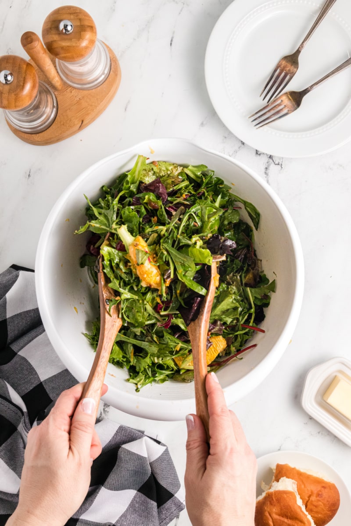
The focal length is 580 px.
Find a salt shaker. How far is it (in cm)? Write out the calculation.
Position in the image: (76, 47)
Endpoints: (57, 9), (95, 87)
Apparent size = √((95 - 57)² + (87 - 9)²) = 87 px
True size ≈ 10.1 cm
Depth = focal length · true size / apparent size = 580 · 10.1 / 87 = 67.3 cm
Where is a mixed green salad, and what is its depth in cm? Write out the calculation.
Position in the image: (175, 267)
Endpoints: (159, 161), (191, 379)
Apparent size = √((191 - 159)² + (379 - 161)²) = 220 px
True size ≈ 24.5 cm
Depth = focal length · true size / apparent size = 580 · 24.5 / 220 = 64.6 cm
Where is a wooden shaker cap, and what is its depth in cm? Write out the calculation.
Position in the image: (72, 39)
Endpoints: (61, 6), (77, 60)
Apparent size = √((77 - 61)² + (60 - 6)²) = 56 px
True size ≈ 6.5 cm
Depth = focal length · true size / apparent size = 580 · 6.5 / 56 = 67.3 cm
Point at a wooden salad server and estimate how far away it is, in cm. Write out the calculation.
Position in the image: (200, 345)
Endpoints: (208, 438), (214, 255)
Apparent size = √((214 - 208)² + (438 - 255)²) = 183 px
True size ≈ 18.7 cm
Depth = focal length · true size / apparent size = 580 · 18.7 / 183 = 59.3 cm
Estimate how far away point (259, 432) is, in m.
0.788
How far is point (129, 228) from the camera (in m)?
0.629
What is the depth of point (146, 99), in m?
0.767
